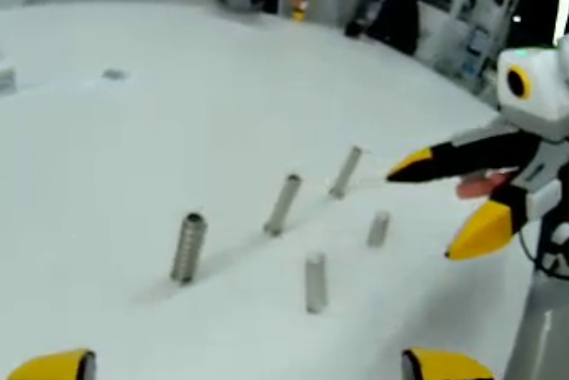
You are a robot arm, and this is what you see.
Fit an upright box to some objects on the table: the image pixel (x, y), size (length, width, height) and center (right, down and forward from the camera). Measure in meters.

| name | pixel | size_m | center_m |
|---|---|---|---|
| metal spring | [192, 237] | [0.014, 0.014, 0.057] | [-0.063, 0.041, 0.220] |

